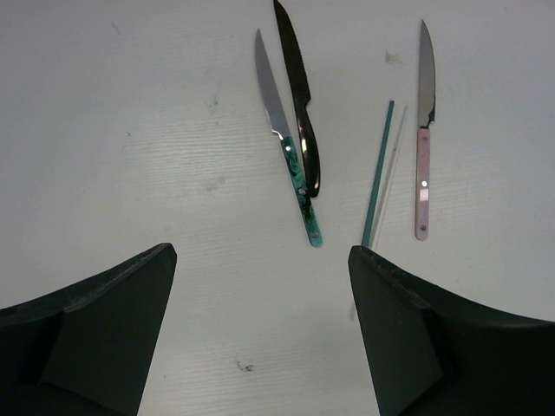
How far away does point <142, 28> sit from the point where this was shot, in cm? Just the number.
35.3
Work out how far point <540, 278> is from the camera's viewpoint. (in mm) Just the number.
349
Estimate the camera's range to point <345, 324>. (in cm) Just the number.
34.2
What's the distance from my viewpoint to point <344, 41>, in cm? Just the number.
35.7
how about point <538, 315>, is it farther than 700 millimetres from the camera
Nope.
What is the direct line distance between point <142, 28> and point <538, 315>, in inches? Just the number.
20.1
